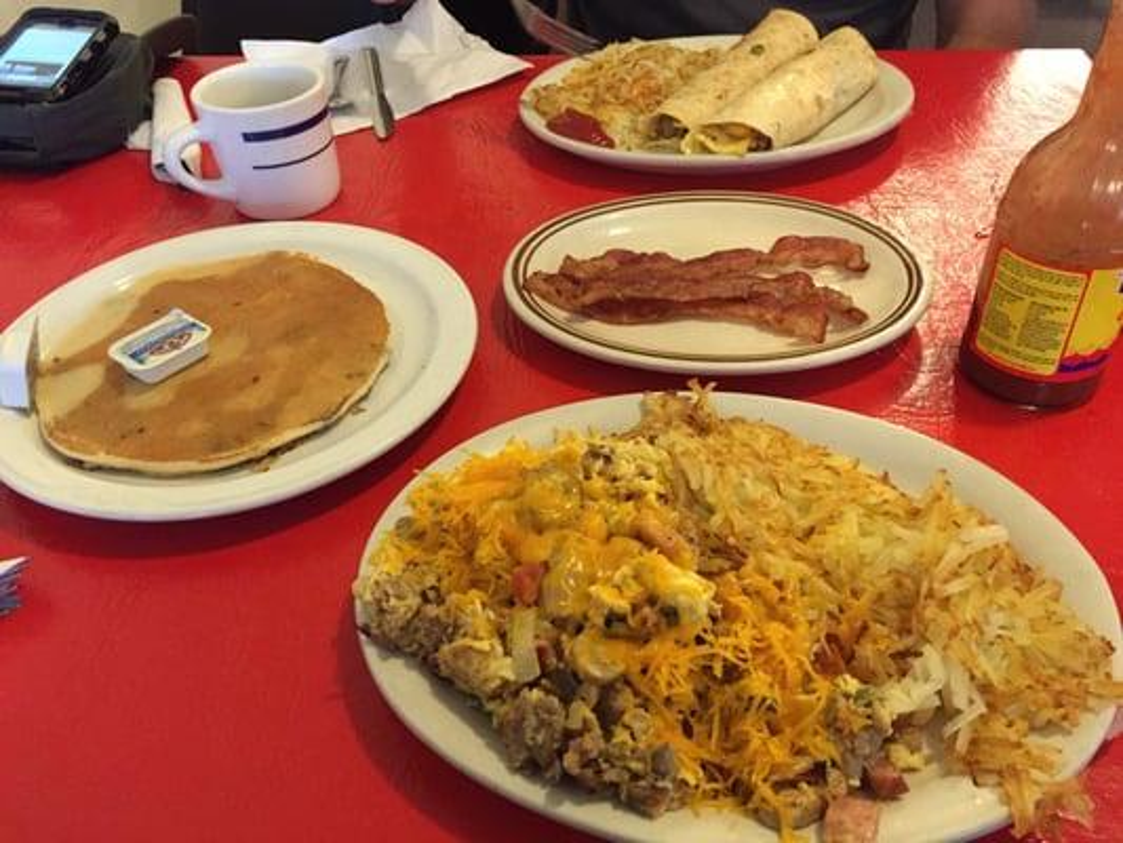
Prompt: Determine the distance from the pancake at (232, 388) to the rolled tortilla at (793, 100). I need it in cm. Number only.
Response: 42.5

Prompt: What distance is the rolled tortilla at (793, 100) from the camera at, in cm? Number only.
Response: 104.3

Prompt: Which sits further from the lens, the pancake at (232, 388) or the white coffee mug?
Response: white coffee mug

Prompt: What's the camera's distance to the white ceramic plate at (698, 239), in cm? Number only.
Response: 96.4

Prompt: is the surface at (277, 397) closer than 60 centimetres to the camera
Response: no

